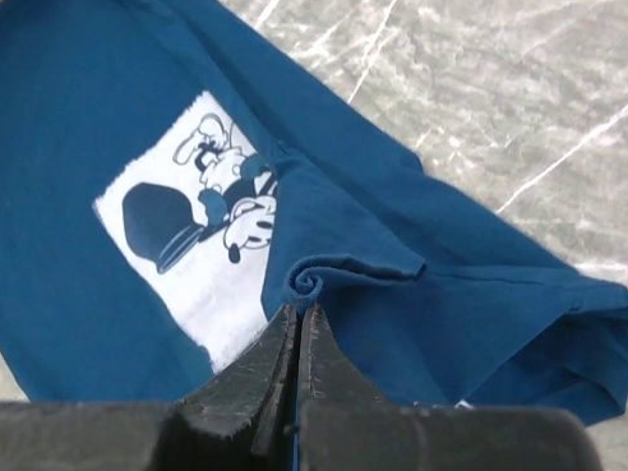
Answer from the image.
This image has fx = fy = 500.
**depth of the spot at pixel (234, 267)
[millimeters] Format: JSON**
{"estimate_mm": 362}

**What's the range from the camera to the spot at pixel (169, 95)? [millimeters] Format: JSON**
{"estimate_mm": 425}

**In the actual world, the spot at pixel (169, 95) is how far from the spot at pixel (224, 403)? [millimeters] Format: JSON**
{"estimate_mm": 392}

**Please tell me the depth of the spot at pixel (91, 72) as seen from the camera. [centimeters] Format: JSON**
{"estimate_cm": 45.6}

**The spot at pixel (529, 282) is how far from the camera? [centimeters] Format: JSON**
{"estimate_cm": 27.9}

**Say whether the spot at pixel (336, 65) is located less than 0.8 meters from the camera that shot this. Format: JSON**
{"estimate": true}

